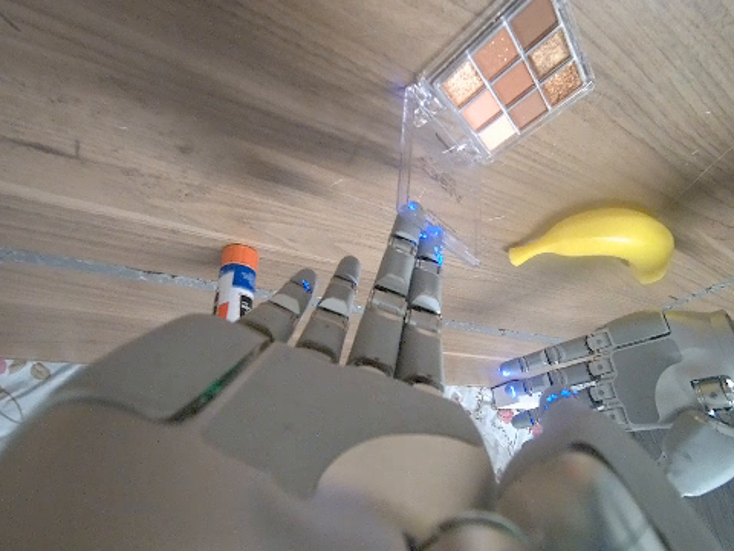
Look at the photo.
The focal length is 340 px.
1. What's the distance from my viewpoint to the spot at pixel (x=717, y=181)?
0.241 metres
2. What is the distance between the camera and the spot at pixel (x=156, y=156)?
0.213 metres
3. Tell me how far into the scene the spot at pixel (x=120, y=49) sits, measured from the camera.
0.166 metres
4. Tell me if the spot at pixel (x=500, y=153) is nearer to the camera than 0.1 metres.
no
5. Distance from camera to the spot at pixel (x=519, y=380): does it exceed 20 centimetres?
yes
